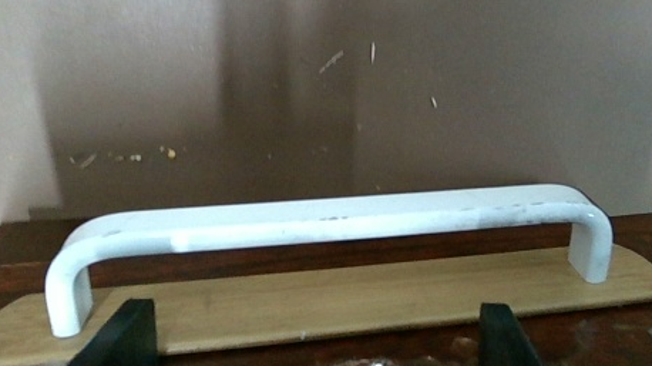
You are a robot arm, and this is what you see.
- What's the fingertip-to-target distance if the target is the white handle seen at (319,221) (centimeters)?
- 3 cm
